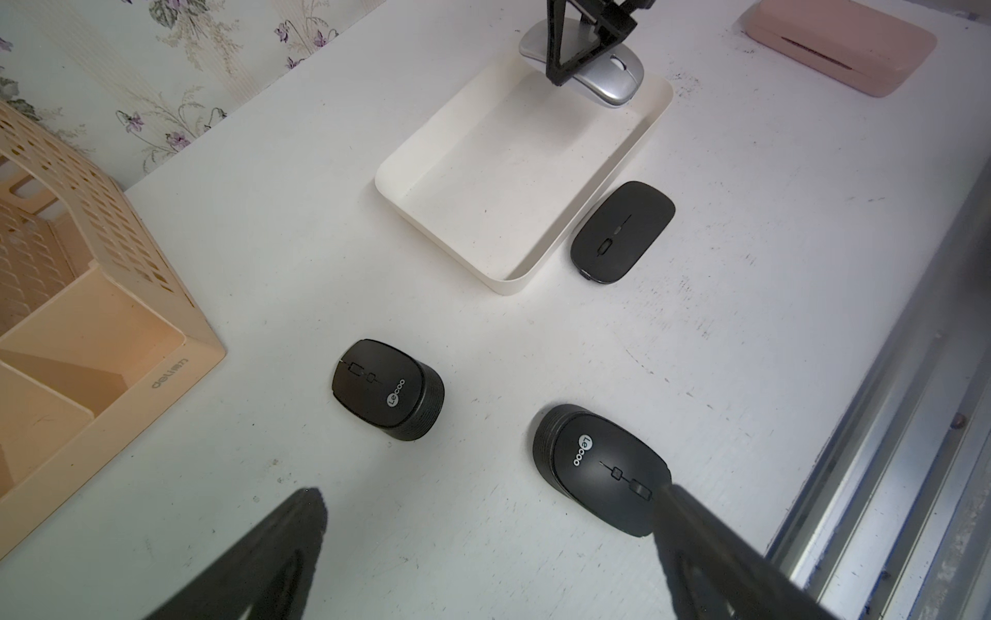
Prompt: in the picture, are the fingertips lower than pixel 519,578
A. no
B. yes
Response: A

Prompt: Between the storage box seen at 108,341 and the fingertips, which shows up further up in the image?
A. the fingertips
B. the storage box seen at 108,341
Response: B

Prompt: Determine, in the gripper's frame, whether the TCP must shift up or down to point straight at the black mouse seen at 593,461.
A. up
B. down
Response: B

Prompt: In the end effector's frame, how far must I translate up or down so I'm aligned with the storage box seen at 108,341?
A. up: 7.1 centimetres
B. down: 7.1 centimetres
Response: B

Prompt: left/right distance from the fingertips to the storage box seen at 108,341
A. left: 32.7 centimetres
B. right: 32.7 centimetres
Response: A

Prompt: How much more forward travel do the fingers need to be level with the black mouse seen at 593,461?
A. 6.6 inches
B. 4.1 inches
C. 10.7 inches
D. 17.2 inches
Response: B

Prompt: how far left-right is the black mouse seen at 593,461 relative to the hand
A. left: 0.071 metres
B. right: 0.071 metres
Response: B

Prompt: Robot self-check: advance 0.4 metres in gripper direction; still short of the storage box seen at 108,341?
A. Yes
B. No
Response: B

